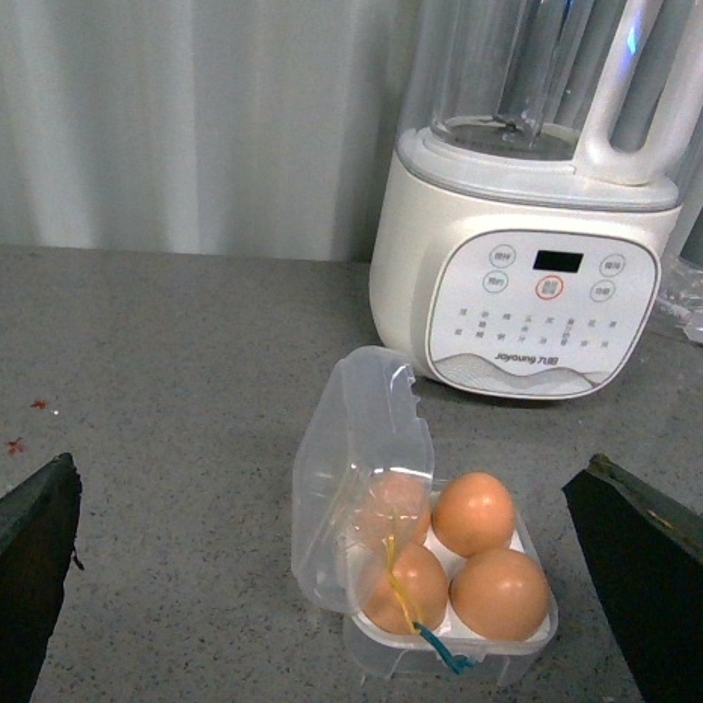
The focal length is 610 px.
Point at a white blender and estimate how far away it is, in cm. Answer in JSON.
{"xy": [558, 92], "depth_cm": 45.4}
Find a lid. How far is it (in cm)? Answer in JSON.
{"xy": [367, 439], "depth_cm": 24.3}
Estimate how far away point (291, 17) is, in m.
0.569
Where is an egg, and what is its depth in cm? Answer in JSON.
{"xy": [501, 590], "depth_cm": 27.3}
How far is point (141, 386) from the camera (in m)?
0.477
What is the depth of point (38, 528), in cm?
8.3
